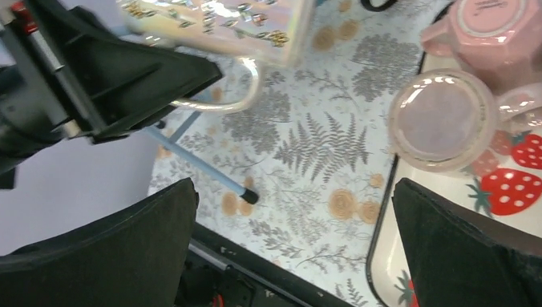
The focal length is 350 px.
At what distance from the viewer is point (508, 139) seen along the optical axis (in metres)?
0.303

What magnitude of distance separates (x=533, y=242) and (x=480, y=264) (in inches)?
0.54

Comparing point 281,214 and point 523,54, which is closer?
point 523,54

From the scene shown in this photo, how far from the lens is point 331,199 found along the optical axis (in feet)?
1.503

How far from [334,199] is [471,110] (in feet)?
0.772

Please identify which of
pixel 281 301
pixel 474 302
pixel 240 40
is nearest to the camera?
pixel 474 302

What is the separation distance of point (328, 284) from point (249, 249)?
0.147 meters

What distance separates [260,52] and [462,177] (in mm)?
259

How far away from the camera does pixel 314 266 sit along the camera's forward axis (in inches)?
18.23

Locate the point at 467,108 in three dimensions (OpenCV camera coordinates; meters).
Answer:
(0.149, -0.034, 0.251)

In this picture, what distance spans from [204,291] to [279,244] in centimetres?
14.8

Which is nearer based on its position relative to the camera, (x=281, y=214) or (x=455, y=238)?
(x=455, y=238)

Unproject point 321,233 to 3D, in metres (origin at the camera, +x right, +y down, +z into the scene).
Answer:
(0.069, 0.107, 0.462)

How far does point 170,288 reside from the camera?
0.123m

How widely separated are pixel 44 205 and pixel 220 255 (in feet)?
1.173

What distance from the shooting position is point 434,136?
0.264m

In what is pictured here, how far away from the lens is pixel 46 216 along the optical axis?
0.686m

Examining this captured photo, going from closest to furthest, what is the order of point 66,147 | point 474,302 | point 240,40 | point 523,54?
point 474,302 < point 240,40 < point 523,54 < point 66,147

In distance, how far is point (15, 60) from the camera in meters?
0.220

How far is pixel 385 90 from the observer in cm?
42.3

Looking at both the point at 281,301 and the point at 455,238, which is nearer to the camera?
the point at 455,238

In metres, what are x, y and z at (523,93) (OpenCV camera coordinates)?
(0.188, -0.045, 0.242)

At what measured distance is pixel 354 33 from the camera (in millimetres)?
463
